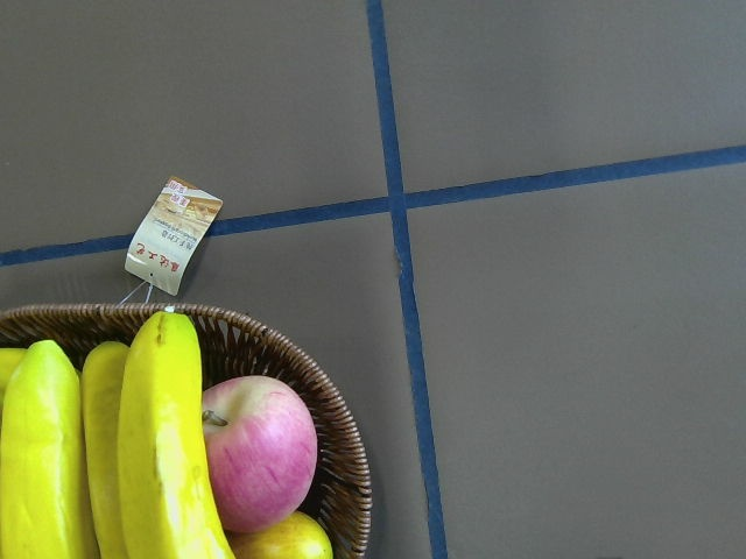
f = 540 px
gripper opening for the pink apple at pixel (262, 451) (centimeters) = 5.9
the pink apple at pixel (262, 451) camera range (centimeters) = 27.5
